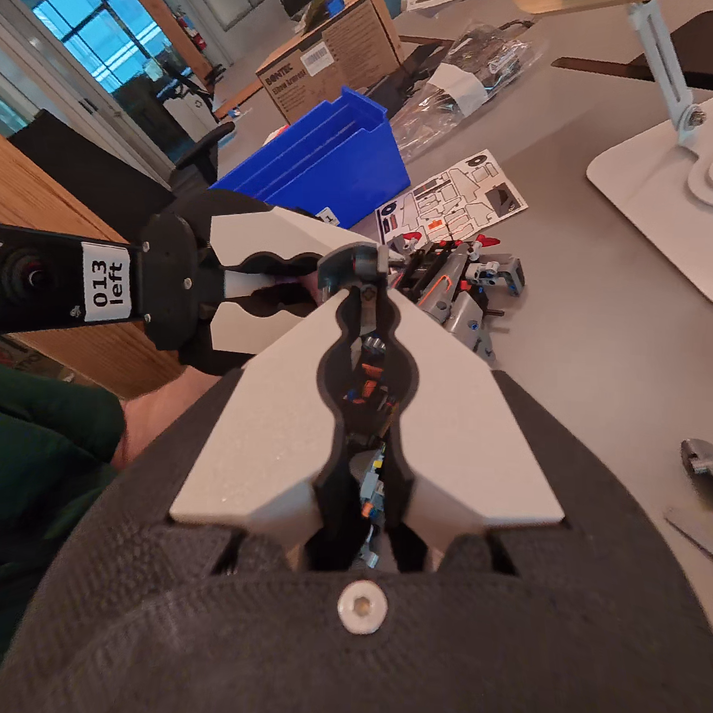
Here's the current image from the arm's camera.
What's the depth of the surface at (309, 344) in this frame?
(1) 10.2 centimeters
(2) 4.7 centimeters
(1) 10.2 centimeters
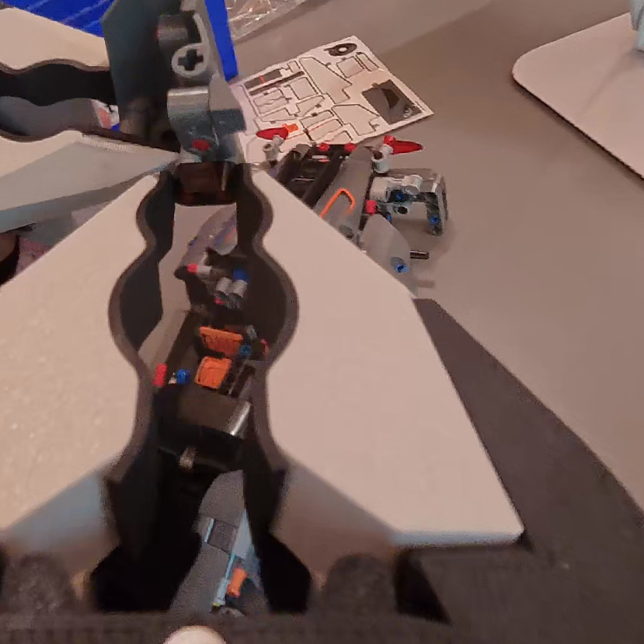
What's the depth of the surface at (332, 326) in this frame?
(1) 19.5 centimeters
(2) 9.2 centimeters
(2) 9.2 centimeters
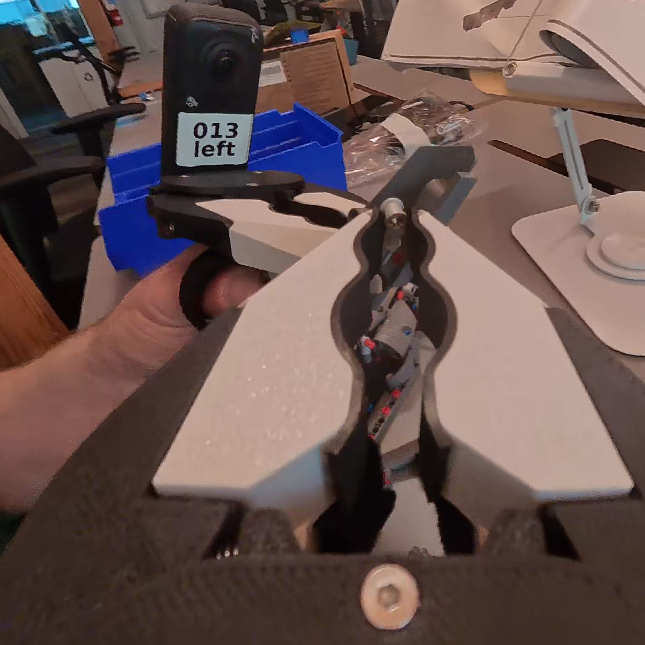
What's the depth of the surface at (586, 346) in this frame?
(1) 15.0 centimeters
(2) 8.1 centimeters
(2) 8.1 centimeters
